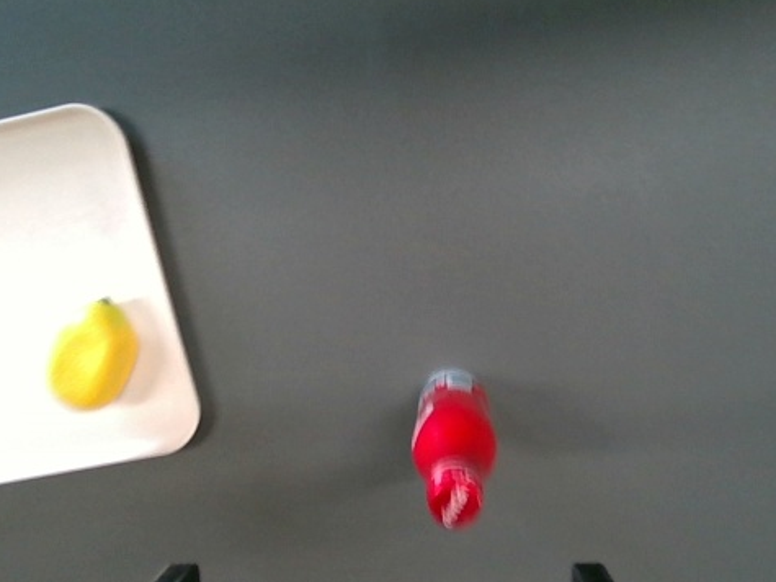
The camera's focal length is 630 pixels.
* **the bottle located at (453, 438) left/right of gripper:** right
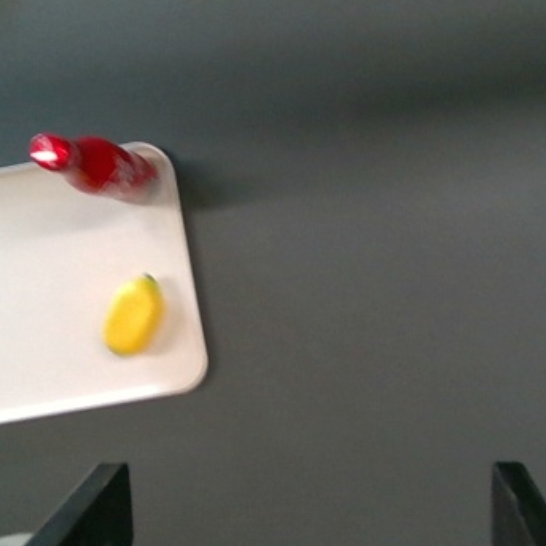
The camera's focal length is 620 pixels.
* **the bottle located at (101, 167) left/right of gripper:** left
